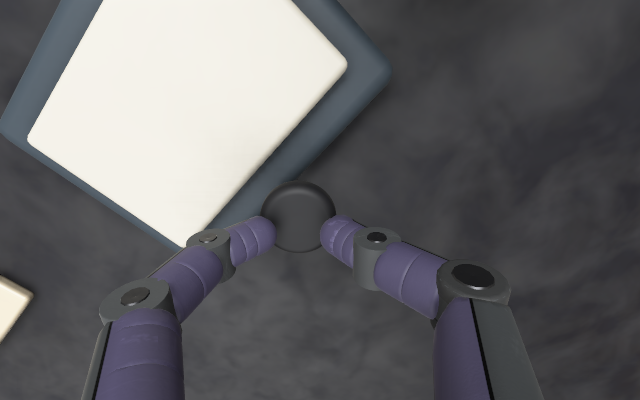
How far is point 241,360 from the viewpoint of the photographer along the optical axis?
0.24 meters

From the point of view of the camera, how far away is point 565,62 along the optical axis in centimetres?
15.7

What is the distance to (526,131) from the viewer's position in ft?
0.56

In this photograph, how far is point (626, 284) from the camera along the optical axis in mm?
215

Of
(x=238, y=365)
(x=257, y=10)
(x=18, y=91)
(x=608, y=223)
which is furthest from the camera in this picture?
(x=238, y=365)

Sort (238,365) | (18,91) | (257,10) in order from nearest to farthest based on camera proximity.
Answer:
(257,10), (18,91), (238,365)

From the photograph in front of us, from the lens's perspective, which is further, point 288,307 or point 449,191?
point 288,307

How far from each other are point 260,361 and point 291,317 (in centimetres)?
5.4

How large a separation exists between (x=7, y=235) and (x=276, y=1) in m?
0.23

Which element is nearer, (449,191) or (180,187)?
(180,187)

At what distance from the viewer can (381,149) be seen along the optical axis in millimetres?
175

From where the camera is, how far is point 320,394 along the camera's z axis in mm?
260

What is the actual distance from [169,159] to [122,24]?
0.06 meters

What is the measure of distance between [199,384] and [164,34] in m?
0.26

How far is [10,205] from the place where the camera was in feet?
0.61

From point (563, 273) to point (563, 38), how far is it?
153 millimetres

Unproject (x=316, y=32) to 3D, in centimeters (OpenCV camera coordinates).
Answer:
(-0.1, -6.9, 12.5)

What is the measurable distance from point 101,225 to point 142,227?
0.153 ft

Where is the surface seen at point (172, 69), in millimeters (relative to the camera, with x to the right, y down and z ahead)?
(-63, -56, 129)

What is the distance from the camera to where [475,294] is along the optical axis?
0.260ft

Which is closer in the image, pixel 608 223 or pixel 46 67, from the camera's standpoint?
pixel 46 67

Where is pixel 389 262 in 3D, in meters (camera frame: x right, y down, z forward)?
(0.023, 0.021, 0.099)

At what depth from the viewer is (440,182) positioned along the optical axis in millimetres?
183
